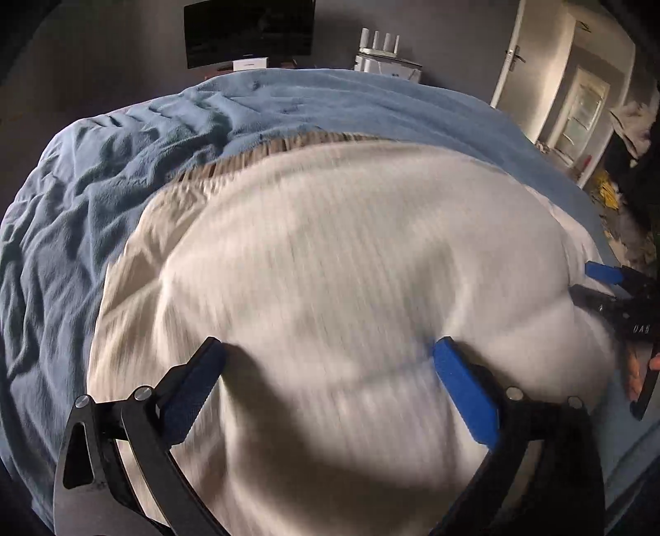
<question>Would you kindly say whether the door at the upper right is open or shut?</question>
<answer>It is open.</answer>
<question>Determine whether point (292, 115) is positioned at a distance of less than 20 centimeters from the camera.</question>
<answer>No.</answer>
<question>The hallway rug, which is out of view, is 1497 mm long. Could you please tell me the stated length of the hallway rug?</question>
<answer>The hallway rug is stated to be 1497 mm long.</answer>
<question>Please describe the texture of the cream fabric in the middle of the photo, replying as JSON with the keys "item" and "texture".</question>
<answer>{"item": "cream fabric", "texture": "fine ribbed lines"}</answer>
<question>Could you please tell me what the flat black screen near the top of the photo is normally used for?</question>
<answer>It is normally used for watching programmes, films or other video.</answer>
